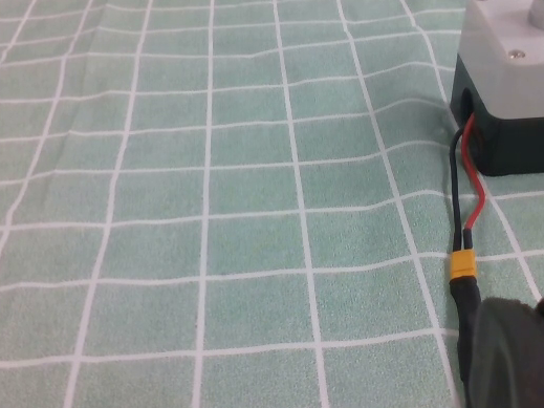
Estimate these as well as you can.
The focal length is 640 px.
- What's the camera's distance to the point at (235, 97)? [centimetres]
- 40.7 cm or so.
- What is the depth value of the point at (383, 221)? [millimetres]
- Its depth is about 303 mm.
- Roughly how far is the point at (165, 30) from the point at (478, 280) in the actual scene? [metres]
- roughly 0.318 m
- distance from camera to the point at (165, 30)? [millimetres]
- 485 mm.
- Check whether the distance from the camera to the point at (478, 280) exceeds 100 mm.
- yep
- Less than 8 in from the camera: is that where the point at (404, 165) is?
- nope
